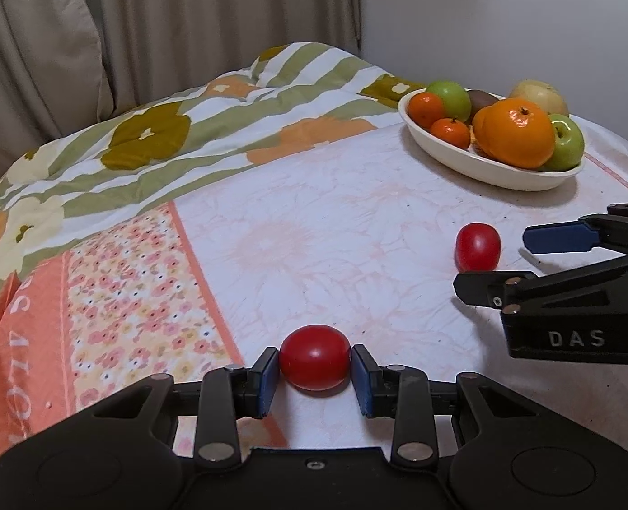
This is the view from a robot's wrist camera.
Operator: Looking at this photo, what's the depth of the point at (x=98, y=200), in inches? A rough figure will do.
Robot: 24 inches
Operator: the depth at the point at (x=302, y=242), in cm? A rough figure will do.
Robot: 23 centimeters
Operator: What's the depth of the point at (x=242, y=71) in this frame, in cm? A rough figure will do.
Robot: 112 centimeters
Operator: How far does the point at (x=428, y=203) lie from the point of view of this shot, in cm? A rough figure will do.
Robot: 25 centimeters
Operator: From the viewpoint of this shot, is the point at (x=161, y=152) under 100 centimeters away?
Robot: yes
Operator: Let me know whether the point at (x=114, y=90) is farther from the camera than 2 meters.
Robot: no
